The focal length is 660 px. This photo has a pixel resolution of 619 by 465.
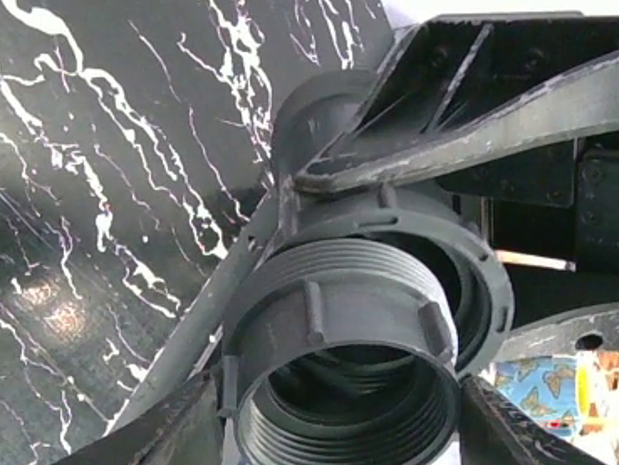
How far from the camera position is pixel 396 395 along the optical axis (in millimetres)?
159

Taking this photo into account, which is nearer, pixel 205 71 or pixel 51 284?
pixel 51 284

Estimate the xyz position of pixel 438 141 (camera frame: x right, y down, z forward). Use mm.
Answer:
(32, -22, 164)

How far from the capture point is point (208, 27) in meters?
0.461

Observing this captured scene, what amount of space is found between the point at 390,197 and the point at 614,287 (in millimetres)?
94

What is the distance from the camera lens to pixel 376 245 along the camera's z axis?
0.488ft

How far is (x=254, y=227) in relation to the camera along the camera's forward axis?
477mm

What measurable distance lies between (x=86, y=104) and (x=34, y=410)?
0.162m

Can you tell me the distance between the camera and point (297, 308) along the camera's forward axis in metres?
0.137

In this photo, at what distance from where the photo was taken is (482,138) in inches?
6.52

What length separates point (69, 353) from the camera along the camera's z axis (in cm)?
33.5

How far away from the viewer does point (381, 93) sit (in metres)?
0.191

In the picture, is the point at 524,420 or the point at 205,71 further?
the point at 205,71

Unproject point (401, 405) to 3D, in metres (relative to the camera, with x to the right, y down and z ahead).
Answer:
(0.023, 0.042, 0.157)

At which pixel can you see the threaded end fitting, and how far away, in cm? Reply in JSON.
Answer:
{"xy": [344, 380], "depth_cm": 16.6}

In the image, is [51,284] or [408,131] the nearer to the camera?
[408,131]

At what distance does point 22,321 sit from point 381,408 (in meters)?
0.220

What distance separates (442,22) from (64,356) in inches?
9.60
